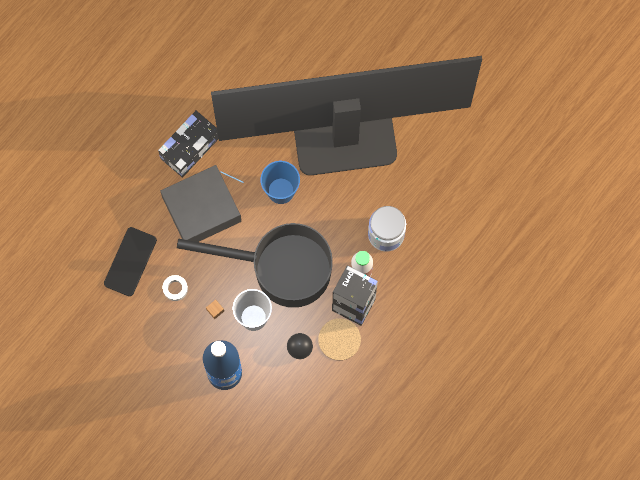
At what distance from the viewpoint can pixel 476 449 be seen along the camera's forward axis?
4.57 m

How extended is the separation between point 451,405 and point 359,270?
1.167 ft

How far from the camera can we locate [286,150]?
185.73 inches

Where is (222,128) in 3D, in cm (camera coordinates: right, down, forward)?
(-20.8, -23.8, 453.5)

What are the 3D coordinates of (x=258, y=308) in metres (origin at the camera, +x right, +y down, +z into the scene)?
(-0.134, 0.149, 4.633)

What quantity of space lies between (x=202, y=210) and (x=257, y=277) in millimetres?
200

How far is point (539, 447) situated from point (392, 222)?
0.58 meters

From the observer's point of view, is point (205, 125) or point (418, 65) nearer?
point (418, 65)

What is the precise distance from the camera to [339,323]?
15.176 ft

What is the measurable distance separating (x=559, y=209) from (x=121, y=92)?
3.310 feet

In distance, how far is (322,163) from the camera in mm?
4701

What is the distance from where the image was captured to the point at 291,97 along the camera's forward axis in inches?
172.63

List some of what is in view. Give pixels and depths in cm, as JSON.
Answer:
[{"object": "box", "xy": [354, 295], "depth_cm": 443.3}, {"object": "phone", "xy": [130, 261], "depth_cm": 465.2}]

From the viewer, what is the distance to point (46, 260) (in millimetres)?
4661

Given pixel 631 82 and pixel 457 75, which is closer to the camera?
pixel 457 75

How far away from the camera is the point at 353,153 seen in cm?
470.6

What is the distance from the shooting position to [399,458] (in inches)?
179.66

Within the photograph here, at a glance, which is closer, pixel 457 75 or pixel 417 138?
pixel 457 75
